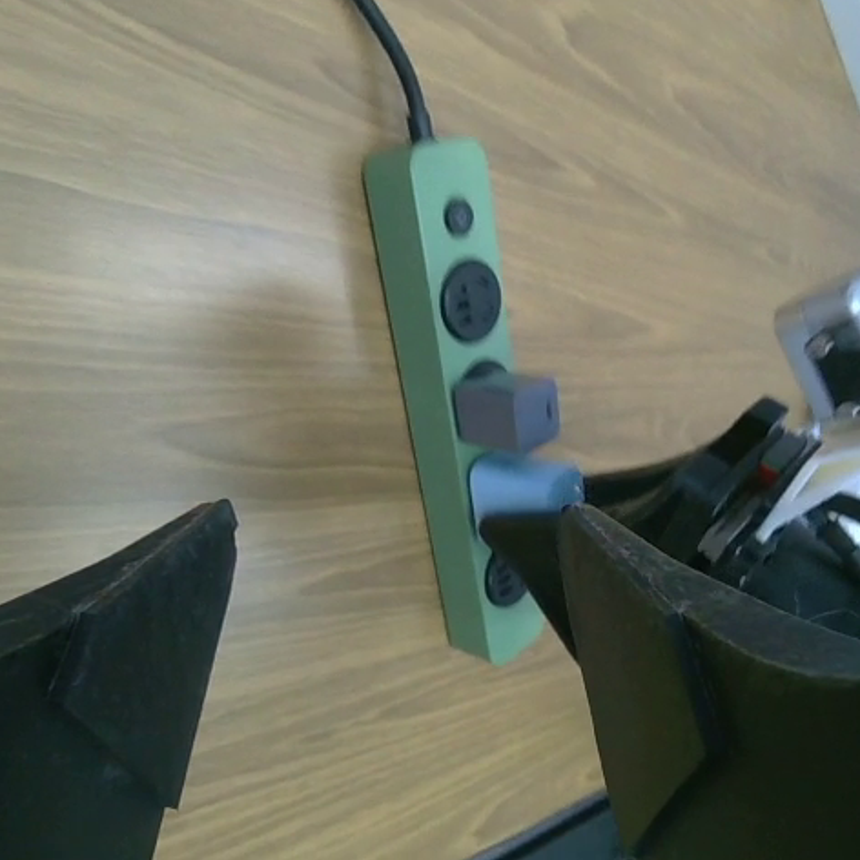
**Question:** With the gripper held fixed, is a leftward move what the blue plug @ (527,483) needs to line up with it? Answer yes or no.
**Answer:** yes

**Question:** the move from the grey plug @ (507,407) to the blue plug @ (527,483) in camera left/right, up/down, forward/back? Answer in meters.
**Answer:** 0.010 right; 0.031 down; 0.015 forward

